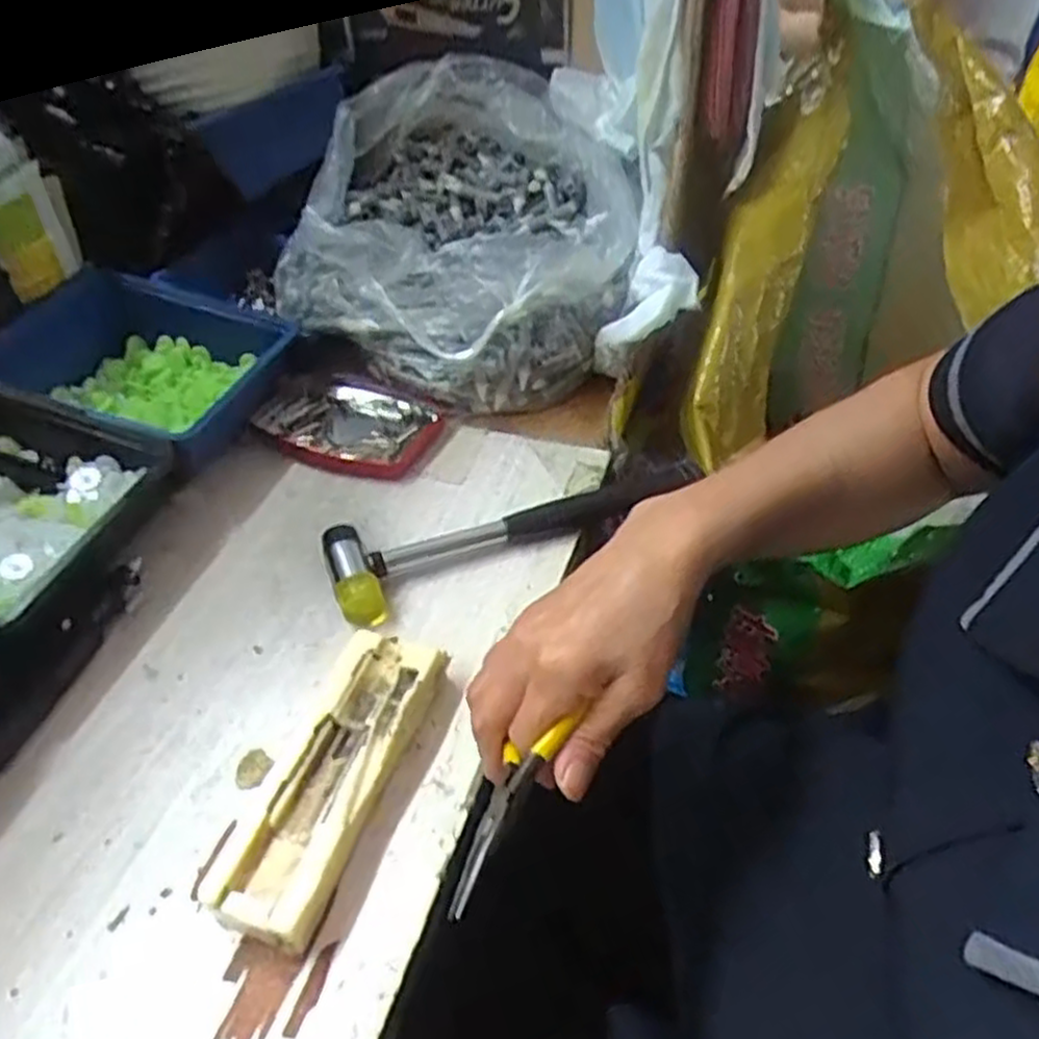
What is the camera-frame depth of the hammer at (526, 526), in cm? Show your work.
Edge pixels: (321, 544), (697, 475)
Physical size parallel to the image plane ≈ 22.6 cm
Size in pixels = sqrt((697 - 321)^2 + (544 - 475)^2) = 382 px
Focal length ≈ 800 px
Distance = focal length * physical size / size in pixels = 800 * 22.6 / 382 = 47.3 cm
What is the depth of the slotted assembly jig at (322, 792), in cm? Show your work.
Edge pixels: (395, 636), (245, 934)
Physical size parallel to the image plane ≈ 14.7 cm
Size in pixels = sqrt((395 - 245)^2 + (934 - 636)^2) = 334 px
Distance = focal length * physical size / size in pixels = 800 * 14.7 / 334 = 35.2 cm
